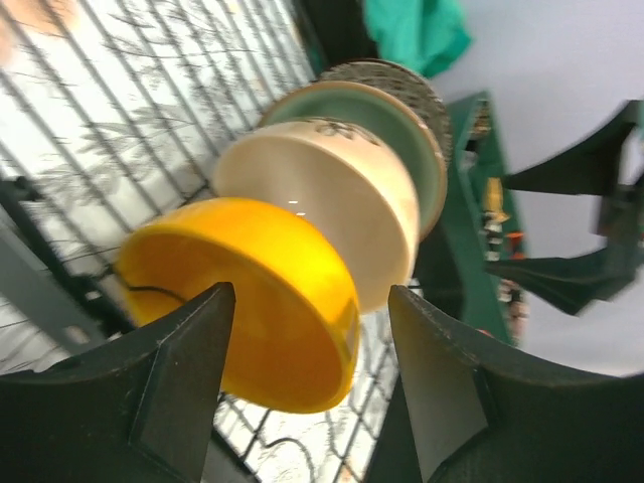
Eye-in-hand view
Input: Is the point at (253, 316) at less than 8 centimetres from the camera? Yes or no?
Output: No
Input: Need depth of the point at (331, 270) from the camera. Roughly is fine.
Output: Around 15 centimetres.
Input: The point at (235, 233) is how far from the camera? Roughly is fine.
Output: Its depth is about 14 centimetres.
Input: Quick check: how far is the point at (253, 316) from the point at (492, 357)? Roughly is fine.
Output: approx 13 centimetres
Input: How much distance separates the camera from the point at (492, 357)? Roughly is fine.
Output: I'd say 8 centimetres.
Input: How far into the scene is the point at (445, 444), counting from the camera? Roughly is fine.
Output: The point at (445, 444) sits about 9 centimetres away.
